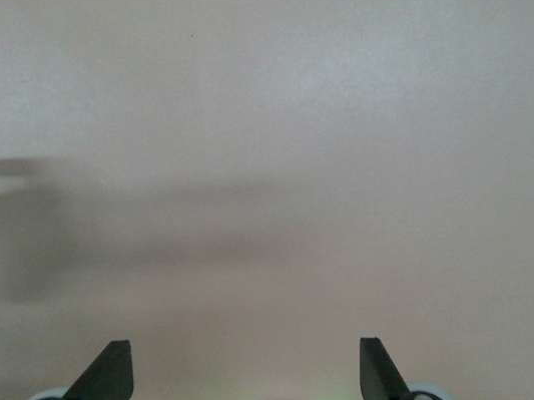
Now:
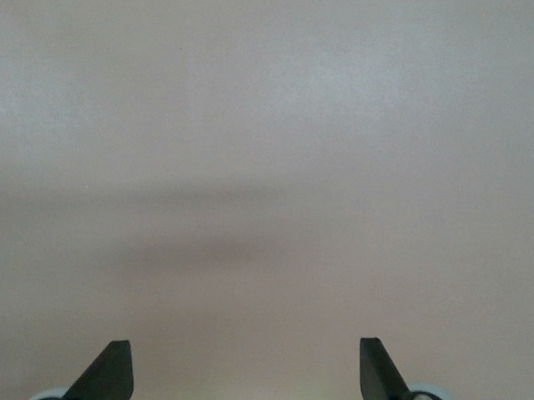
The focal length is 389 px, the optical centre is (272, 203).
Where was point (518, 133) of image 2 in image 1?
out of view
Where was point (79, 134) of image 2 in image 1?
[92, 127]
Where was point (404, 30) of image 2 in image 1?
[422, 7]
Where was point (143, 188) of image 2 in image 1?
[158, 180]
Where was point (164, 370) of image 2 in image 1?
[185, 363]
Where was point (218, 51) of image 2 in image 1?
[230, 36]
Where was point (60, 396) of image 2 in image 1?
on the gripper
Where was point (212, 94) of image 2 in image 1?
[226, 81]
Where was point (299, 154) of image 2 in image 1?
[315, 140]
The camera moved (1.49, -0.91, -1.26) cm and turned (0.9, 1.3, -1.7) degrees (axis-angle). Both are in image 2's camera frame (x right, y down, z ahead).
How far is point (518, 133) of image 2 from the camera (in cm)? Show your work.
Match in image 1: out of view, so can't triangulate
Estimated depth ≈ 61.6 cm
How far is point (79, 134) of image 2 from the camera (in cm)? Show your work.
Match in image 1: (92, 127)
Lens distortion: small
With the camera's turn undone = (92, 127) rotated by (-0.9, -1.3, 1.7) degrees = (84, 127)
Parallax in y = 127 - 134 = -7 px, too small to triangulate
Estimated depth ≈ 64.0 cm
